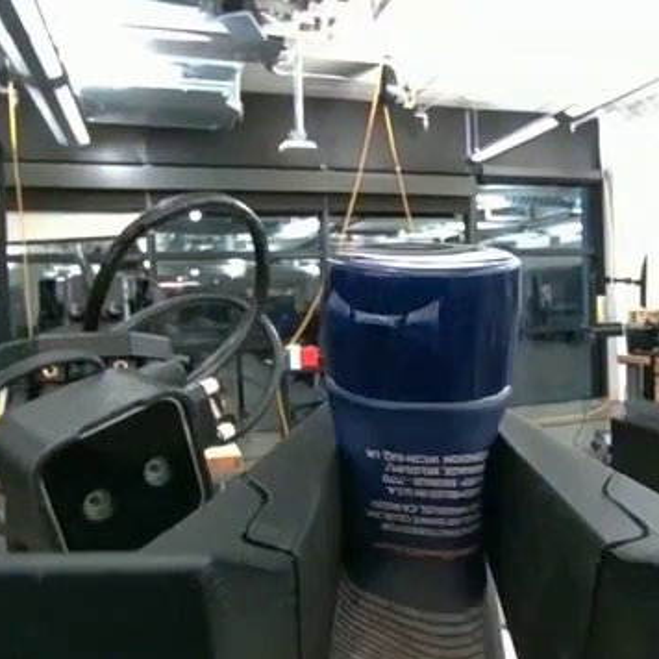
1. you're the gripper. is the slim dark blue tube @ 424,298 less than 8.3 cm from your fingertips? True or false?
true
